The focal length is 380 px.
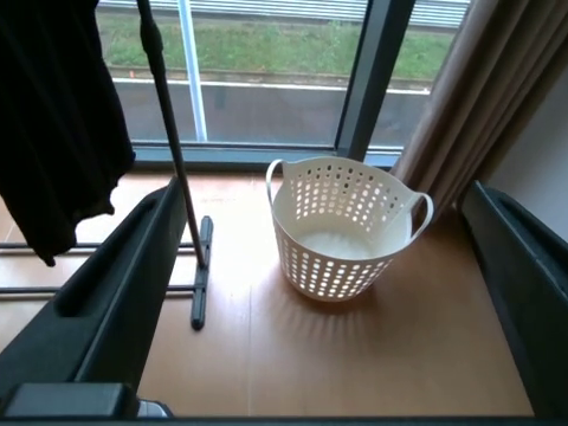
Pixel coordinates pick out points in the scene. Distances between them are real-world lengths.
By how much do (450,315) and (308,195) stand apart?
610mm

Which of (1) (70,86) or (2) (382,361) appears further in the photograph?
(2) (382,361)

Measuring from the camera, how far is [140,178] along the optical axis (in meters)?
1.568

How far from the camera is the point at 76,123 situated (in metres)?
0.737

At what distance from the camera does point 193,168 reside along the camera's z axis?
1553mm

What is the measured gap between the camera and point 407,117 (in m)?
1.572

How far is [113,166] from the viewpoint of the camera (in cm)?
90.2

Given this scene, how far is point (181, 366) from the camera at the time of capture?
109.1cm

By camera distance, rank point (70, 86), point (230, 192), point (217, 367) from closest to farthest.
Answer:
point (70, 86)
point (217, 367)
point (230, 192)

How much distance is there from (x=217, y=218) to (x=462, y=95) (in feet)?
2.961

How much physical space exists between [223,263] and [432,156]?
78.1cm

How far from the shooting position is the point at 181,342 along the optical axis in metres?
1.135

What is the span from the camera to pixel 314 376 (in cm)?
108.8

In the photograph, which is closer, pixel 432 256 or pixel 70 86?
pixel 70 86

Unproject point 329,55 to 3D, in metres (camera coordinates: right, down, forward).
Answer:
(0.160, -0.547, 1.318)

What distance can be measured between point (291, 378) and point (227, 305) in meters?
0.295

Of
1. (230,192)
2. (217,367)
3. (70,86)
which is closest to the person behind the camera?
(70,86)

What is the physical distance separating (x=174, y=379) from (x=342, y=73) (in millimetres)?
1143

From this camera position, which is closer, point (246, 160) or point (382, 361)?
point (382, 361)

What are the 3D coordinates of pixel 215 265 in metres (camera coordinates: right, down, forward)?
(-0.227, 0.178, 1.305)

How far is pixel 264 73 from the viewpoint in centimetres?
136.8

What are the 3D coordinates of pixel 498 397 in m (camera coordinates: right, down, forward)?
(0.625, 0.535, 1.076)

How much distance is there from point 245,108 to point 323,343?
911 millimetres
